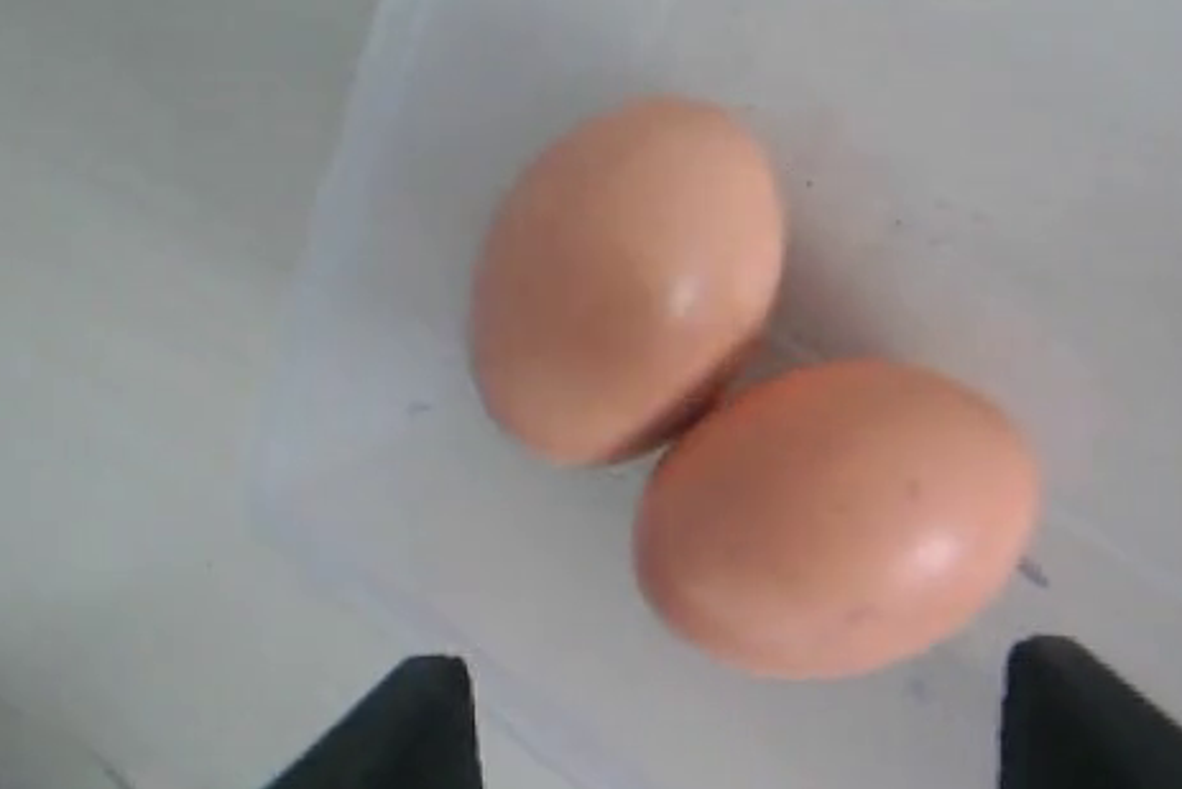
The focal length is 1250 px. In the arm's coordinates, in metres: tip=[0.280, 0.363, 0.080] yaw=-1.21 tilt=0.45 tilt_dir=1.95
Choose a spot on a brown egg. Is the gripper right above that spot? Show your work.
Brown egg: at (841, 517)
Going straight down, the gripper lands at: (892, 539)
Gap right in the picture: about -0.007 m
Gap up in the picture: about 0.002 m
Picture right, in the arm's axes = (cos(yaw), sin(yaw)) = (cos(-1.21), sin(-1.21)) = (0.353, -0.936)
Picture up, in the arm's axes = (-sin(yaw), cos(yaw)) = (0.936, 0.353)
Move = gap right * picture right + gap up * picture up = -0.007 * (0.353, -0.936) + 0.002 * (0.936, 0.353) = (-0.001, 0.007) m
New position = tip + move = (0.280, 0.363) + (-0.001, 0.007) = (0.279, 0.370) m
Length of the move = sqrt((-0.001)^2 + 0.007^2) = 0.007 m
Lined up (within 0.02 m)? 0.007 < 0.02, so yes
